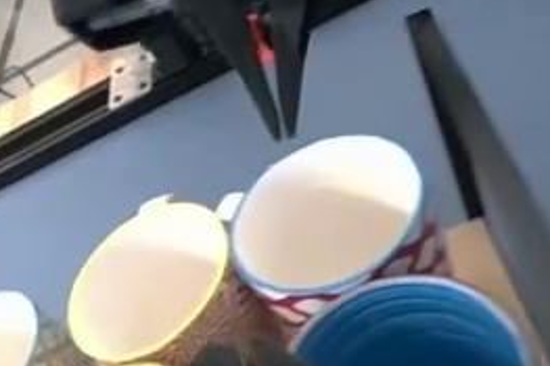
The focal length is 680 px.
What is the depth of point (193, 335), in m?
0.284
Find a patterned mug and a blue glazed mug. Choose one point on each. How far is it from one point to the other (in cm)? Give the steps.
Patterned mug: pixel (333, 224), depth ≈ 27.5 cm
Blue glazed mug: pixel (417, 346), depth ≈ 25.7 cm
Difference across the image ≈ 5.5 cm
Depth difference = 27.5 − 25.7 = 1.8 cm
Total distance = √(difference across the image² + depth difference²) = √(5.5² + 1.8²) = 5.8 cm
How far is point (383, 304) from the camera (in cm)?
25.0
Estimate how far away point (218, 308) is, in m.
0.288
